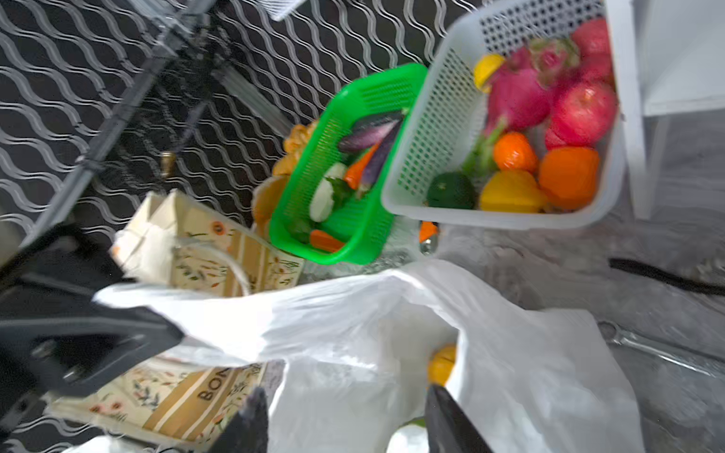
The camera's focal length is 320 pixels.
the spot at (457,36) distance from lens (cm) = 53
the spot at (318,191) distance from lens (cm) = 66
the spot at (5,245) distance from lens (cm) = 16
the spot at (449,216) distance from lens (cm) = 37
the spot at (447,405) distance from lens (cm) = 9
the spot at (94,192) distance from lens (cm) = 61
